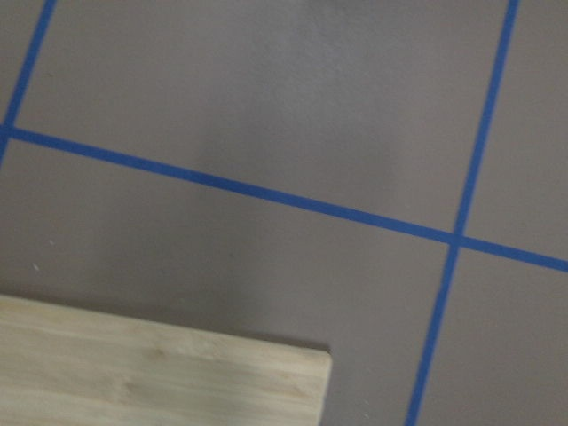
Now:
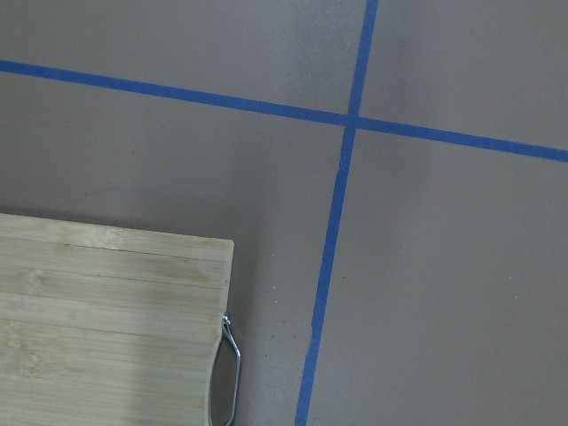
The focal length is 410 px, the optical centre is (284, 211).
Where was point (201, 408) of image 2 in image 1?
out of view
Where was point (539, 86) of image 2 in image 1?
out of view
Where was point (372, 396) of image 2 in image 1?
out of view
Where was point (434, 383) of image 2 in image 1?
out of view
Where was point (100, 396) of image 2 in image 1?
out of view
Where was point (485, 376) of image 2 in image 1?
out of view
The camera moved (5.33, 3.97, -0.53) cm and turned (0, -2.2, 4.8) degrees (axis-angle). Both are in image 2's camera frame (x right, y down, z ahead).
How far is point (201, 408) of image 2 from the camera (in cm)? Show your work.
Same point in image 1: out of view, so can't triangulate
Depth by eye ≈ 34.0 cm
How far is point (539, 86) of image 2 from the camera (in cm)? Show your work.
Same point in image 1: out of view, so can't triangulate
Depth by eye ≈ 37.1 cm
